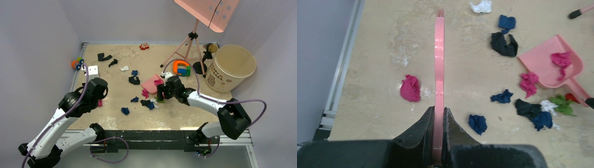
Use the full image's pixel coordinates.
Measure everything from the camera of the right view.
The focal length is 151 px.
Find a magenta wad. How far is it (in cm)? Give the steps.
Location: (410, 88)
Opposite edges: (410, 74), (410, 101)
Size in the image = 101 − 74 = 27 px
True size ≈ 6.7 cm
Distance from the camera = focal length × true size ÷ size in the image = 151 × 6.7 ÷ 27 = 37.5 cm
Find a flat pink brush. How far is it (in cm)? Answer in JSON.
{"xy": [439, 63], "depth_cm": 12.8}
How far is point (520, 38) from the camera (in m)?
0.438
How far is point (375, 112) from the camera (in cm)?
39.6
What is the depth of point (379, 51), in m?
0.420
